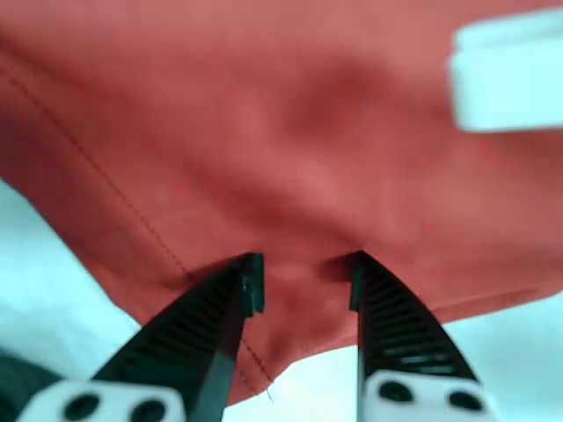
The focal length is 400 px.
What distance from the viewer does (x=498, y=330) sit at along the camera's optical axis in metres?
0.158

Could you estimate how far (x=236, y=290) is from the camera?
113mm

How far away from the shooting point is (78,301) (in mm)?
133

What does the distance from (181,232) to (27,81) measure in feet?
0.181

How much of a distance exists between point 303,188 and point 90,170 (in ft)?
0.196

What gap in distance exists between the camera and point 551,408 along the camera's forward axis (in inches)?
7.81

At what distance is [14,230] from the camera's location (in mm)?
116

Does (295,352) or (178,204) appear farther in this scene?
(295,352)

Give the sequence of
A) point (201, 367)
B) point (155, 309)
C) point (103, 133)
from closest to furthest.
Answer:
point (201, 367) < point (103, 133) < point (155, 309)

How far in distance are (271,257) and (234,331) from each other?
0.097 ft

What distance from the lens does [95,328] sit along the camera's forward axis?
5.56 inches

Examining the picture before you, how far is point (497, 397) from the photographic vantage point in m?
0.187

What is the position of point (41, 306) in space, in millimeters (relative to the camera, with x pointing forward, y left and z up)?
(134, 80, -32)

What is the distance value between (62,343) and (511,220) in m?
0.163

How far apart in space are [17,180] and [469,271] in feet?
0.476

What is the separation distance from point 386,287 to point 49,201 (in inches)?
3.79

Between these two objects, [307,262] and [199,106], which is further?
[307,262]

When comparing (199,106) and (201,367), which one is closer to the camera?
(201,367)

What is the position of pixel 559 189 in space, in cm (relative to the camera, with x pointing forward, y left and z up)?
(12.8, -8.9, 0.7)

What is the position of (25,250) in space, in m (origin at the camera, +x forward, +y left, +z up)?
(0.120, 0.077, -0.012)

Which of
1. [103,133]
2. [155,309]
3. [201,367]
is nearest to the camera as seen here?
[201,367]

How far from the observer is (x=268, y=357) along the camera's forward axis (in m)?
0.148

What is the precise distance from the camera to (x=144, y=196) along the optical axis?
0.114 m
